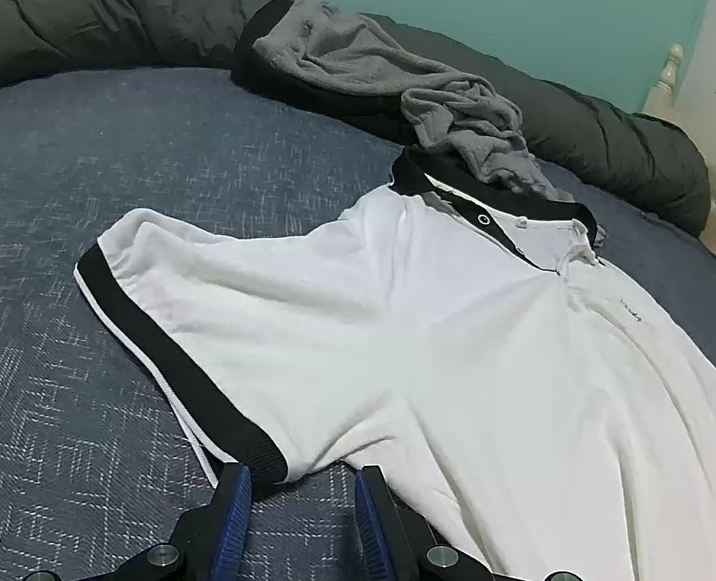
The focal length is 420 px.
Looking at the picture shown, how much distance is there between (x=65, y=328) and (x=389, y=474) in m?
0.154

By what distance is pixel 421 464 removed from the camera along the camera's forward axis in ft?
0.506

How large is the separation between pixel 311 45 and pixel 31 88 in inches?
16.83

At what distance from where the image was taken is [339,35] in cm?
58.1

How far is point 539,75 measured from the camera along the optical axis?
1.024 m

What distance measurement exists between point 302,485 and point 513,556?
89 mm

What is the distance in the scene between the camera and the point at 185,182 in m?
0.294

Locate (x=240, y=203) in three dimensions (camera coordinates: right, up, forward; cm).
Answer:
(-8.1, 6.3, 28.7)

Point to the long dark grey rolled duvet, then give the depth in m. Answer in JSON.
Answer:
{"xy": [136, 22], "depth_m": 0.518}

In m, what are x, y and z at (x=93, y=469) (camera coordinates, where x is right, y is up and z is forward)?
(-0.091, -0.060, 0.115)

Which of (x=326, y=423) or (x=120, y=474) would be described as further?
(x=326, y=423)

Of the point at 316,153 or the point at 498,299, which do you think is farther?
the point at 316,153

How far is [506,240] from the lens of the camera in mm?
362

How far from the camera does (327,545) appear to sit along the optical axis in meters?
0.128

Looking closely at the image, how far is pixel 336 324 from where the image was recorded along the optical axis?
19.9cm

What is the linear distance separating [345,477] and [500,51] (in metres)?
1.177

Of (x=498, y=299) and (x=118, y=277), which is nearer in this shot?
(x=118, y=277)

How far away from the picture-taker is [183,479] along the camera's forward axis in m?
0.126
